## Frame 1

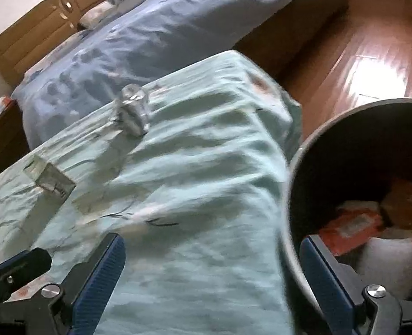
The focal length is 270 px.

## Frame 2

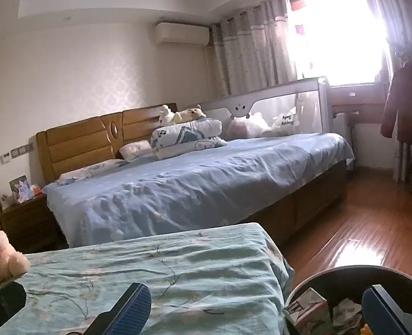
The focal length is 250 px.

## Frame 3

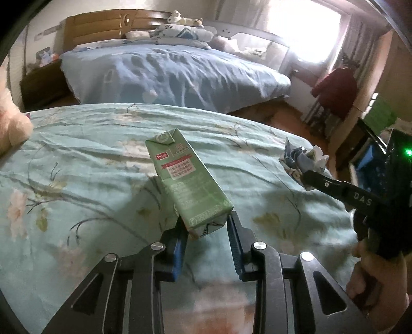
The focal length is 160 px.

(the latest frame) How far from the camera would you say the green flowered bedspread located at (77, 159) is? 13.9 centimetres
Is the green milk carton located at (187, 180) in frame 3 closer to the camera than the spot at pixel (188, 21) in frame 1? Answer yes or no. Yes
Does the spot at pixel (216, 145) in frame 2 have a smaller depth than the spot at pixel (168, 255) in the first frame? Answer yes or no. No
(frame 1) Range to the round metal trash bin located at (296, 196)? 17.1 centimetres
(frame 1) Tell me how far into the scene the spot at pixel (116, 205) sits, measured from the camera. 21.1 centimetres
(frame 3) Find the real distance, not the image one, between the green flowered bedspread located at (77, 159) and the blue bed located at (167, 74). 28.2 centimetres
